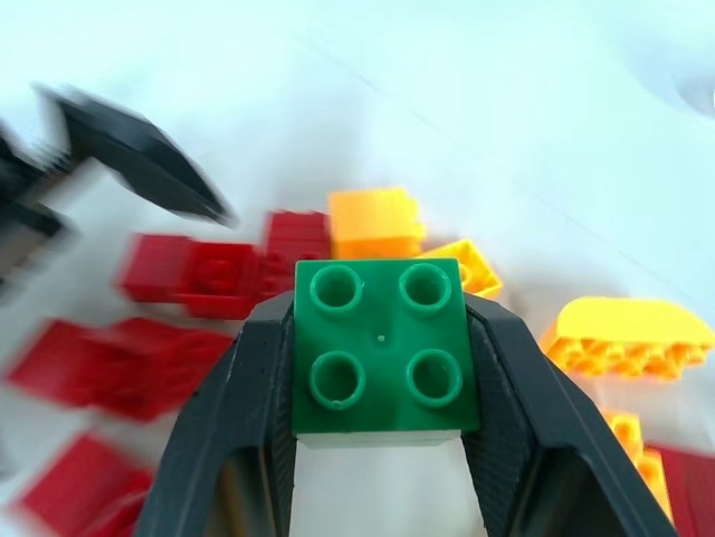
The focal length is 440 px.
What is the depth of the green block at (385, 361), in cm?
8.0
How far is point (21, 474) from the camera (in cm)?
16.4
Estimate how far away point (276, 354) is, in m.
0.070
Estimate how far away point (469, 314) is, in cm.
8.2
